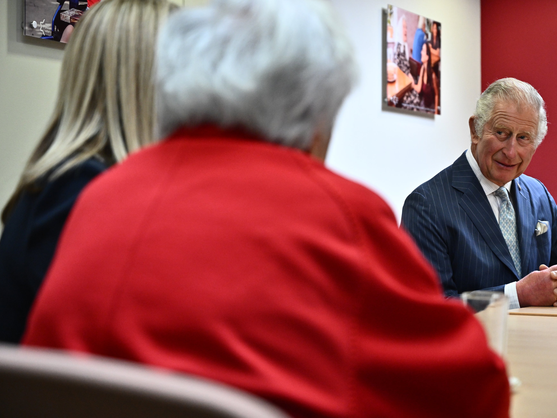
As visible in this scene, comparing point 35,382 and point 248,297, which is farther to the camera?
point 248,297

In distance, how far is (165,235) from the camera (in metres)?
0.58

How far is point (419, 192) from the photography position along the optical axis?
7.57ft

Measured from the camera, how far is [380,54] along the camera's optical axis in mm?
3964

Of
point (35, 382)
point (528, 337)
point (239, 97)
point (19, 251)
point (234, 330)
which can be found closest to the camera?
point (35, 382)

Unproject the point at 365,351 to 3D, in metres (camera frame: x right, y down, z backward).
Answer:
(0.09, 0.15, -0.59)

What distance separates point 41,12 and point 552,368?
85.3 inches

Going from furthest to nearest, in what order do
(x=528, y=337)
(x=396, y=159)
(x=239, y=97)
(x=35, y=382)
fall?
(x=396, y=159)
(x=528, y=337)
(x=239, y=97)
(x=35, y=382)

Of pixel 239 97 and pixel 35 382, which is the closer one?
pixel 35 382

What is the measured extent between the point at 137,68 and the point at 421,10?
3783mm

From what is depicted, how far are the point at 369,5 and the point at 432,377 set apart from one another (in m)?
3.62

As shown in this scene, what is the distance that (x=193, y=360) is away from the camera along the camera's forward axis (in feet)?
1.78

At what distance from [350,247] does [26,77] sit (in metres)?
2.05

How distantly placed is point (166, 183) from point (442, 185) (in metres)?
1.89

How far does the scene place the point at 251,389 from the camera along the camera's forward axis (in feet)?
1.75

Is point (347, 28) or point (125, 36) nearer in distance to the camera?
point (347, 28)

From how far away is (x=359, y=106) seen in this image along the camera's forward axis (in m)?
3.80

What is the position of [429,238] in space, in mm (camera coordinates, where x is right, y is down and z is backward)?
(588, 116, -2177)

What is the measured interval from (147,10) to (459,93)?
13.7 ft

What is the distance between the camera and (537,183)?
2.62 meters

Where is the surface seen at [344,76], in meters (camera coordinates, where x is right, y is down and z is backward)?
(0.08, -0.16, -0.69)

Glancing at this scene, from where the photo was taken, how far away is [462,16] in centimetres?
485

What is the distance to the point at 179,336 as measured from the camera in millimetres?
543
